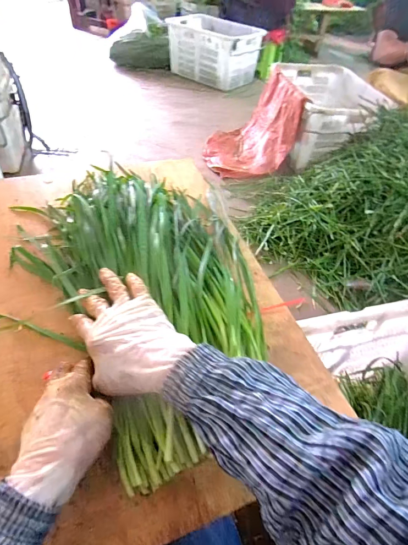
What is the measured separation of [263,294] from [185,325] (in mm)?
172

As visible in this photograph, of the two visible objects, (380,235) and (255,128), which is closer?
(380,235)

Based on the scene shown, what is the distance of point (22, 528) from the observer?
0.647 ft

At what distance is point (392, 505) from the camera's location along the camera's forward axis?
16.8cm

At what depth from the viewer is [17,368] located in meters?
0.349

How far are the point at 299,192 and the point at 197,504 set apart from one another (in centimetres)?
131.6

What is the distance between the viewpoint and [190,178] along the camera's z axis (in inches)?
25.14

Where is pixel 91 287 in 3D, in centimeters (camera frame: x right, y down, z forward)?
(-13.6, 1.8, 37.3)

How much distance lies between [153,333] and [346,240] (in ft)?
3.641

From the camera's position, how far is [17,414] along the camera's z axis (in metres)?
0.317

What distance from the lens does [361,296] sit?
1117mm

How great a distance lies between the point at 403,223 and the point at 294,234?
397mm

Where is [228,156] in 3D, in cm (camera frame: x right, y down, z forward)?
(13.9, -66.3, 176.3)

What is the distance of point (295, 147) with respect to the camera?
5.139 feet

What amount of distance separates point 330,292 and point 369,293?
13.0 cm

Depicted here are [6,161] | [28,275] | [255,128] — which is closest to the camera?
[28,275]

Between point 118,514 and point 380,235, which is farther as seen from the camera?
point 380,235

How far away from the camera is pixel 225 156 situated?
1757 mm

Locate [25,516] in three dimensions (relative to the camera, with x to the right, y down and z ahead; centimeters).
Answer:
(-11.5, 15.7, 20.0)

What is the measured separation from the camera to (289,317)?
0.429 meters

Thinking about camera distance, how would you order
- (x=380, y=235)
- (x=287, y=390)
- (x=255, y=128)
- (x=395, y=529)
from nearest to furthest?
(x=395, y=529) < (x=287, y=390) < (x=380, y=235) < (x=255, y=128)

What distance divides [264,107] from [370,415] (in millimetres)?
1654

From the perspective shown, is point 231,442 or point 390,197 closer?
point 231,442
